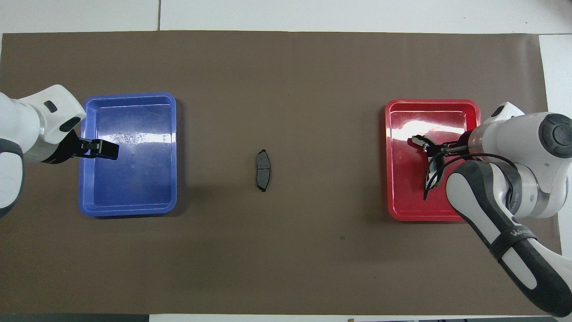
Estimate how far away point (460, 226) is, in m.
0.841
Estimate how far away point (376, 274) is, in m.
0.818
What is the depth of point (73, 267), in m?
0.820
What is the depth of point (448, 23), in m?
0.907
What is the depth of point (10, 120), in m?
0.390
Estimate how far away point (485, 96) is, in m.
0.881
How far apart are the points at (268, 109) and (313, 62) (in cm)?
19.1
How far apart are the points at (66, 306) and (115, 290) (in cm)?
13.5
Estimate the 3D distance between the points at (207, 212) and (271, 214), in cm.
17.8
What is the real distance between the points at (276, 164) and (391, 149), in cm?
32.1
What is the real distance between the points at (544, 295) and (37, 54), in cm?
128.5
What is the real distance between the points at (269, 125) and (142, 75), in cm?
39.5
